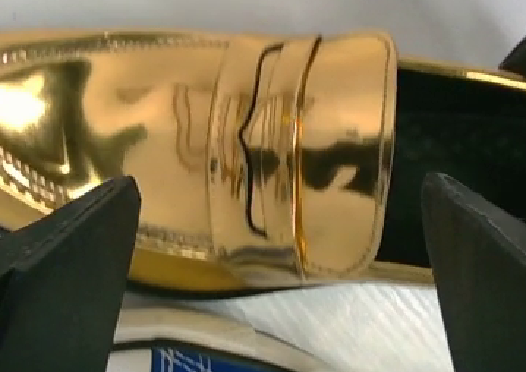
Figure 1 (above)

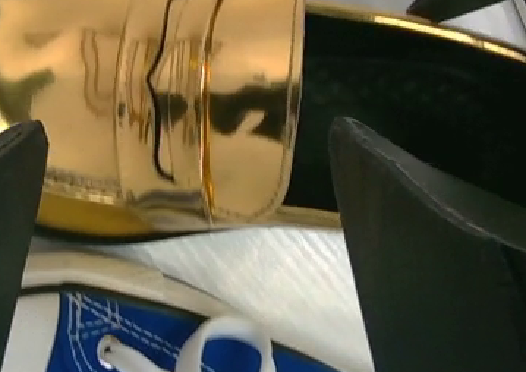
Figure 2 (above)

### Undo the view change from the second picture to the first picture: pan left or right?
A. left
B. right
B

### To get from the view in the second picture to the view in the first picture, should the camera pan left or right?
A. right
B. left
B

